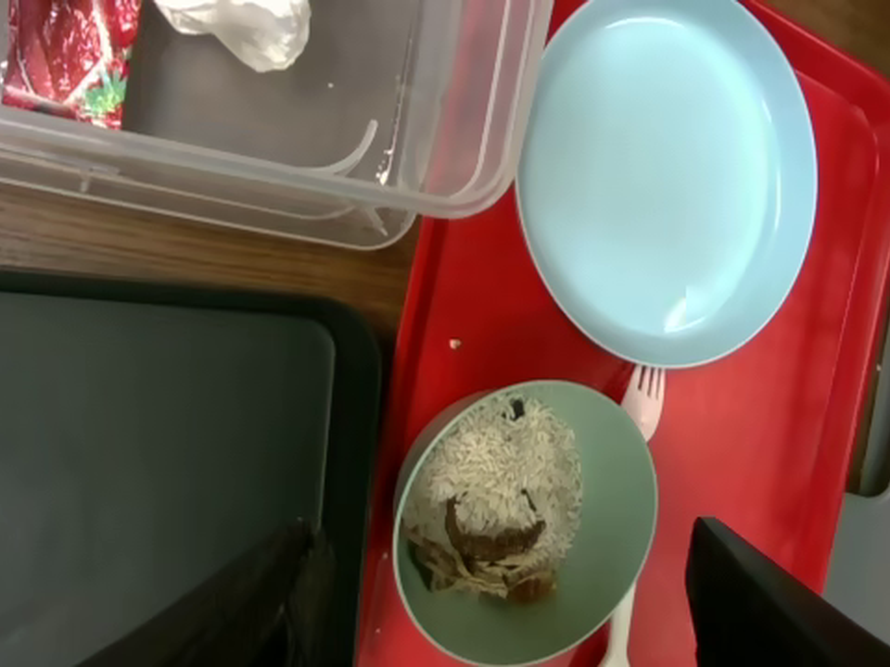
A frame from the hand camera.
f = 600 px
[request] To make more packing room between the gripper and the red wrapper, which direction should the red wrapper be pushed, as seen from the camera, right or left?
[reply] left
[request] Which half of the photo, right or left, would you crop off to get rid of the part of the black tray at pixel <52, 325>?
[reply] left
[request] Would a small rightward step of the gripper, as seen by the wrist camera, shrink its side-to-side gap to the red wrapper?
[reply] no
